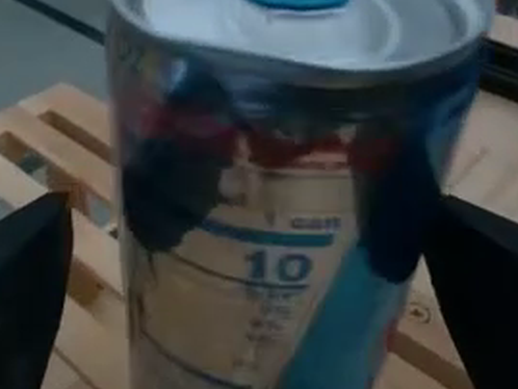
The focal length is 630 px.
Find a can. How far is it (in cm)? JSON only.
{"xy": [299, 20], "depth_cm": 7.4}
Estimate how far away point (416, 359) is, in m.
0.190
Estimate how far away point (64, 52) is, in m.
2.382
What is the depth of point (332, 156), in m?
0.070
